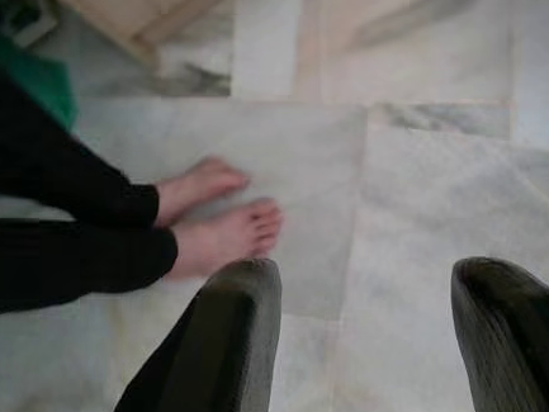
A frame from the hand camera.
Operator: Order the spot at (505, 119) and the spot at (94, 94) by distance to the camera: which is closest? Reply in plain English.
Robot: The nearer to the camera, of the spot at (505, 119) and the spot at (94, 94), is the spot at (505, 119).
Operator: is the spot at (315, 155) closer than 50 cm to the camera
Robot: nope
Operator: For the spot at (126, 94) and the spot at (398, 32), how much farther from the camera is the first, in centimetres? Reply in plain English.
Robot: The distance from the camera to the spot at (126, 94) exceeds that to the spot at (398, 32) by 15.2 cm.
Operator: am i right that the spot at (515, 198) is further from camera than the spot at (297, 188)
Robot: nope
